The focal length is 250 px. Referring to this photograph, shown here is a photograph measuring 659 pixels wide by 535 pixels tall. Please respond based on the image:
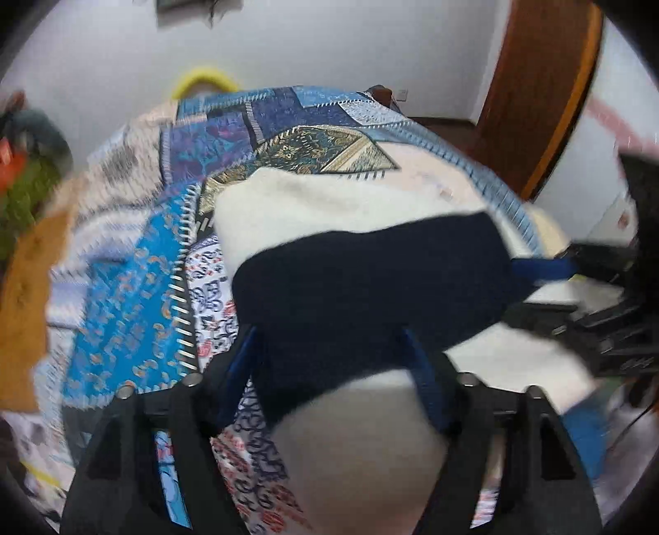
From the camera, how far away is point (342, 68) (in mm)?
1150

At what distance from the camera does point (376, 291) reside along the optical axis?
5.26 inches

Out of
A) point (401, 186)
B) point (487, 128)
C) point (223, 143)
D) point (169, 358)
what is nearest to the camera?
point (169, 358)

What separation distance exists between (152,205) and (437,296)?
17.95 inches

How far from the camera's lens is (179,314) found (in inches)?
7.44

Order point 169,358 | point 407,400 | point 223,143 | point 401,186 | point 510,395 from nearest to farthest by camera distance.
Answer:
point 510,395, point 407,400, point 169,358, point 401,186, point 223,143

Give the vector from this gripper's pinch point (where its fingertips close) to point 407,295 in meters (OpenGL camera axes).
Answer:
(0.043, 0.018, -0.003)

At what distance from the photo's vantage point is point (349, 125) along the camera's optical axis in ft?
1.459

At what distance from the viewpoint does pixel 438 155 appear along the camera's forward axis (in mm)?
329

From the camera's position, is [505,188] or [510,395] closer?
[510,395]

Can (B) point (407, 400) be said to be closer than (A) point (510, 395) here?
No

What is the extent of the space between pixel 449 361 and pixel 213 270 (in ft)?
0.636

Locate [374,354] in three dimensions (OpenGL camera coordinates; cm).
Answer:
(2.0, -4.1, -11.1)

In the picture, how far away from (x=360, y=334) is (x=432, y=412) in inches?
2.12

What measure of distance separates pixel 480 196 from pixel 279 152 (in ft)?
0.866

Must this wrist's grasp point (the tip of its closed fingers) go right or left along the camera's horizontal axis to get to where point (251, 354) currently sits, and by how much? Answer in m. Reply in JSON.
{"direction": "left", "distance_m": 0.033}

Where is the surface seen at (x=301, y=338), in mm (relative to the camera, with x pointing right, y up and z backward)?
(-14, -34, -117)

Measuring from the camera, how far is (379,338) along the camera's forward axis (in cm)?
11.7

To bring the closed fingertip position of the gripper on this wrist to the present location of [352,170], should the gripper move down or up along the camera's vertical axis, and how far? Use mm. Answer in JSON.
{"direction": "up", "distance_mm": 139}

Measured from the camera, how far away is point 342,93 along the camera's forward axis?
553 millimetres

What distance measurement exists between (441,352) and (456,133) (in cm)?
224.1

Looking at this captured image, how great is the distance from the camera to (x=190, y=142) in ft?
1.316

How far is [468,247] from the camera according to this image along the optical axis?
0.158 metres

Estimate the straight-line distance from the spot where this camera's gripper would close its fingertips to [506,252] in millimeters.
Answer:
143

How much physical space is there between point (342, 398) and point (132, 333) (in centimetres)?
20.9

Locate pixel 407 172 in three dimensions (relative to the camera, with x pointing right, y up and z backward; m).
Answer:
(0.091, 0.110, -0.275)

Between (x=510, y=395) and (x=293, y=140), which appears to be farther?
(x=293, y=140)
